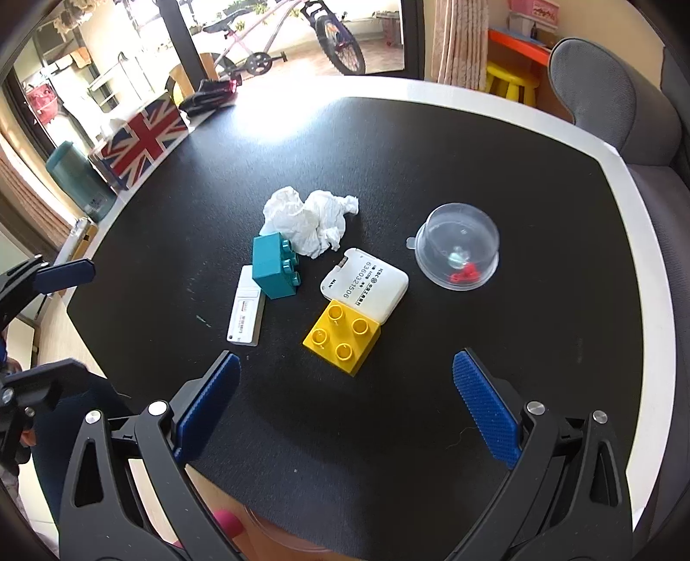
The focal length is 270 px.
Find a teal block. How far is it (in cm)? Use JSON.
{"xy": [274, 260], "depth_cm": 15.5}
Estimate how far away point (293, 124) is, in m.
0.29
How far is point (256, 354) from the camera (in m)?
0.16
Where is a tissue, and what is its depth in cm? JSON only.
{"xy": [312, 225], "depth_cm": 17.3}
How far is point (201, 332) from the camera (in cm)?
17.4
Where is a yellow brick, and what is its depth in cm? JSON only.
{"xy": [343, 335], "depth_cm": 13.9}
